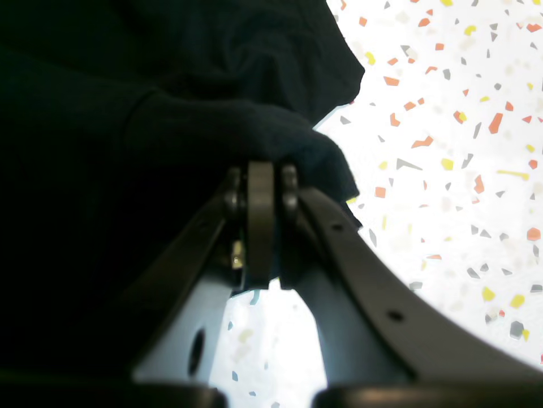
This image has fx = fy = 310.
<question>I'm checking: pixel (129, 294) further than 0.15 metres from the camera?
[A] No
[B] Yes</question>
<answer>A</answer>
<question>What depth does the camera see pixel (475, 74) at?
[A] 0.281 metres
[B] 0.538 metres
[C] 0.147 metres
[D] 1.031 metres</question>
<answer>A</answer>
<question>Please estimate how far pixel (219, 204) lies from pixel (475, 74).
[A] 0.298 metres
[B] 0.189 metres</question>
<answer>A</answer>
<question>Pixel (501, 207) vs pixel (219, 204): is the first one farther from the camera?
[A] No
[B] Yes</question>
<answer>B</answer>
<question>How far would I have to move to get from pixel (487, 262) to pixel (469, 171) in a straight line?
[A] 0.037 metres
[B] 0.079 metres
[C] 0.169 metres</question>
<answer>B</answer>
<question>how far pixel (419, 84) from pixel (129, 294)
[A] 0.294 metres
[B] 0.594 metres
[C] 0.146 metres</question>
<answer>A</answer>
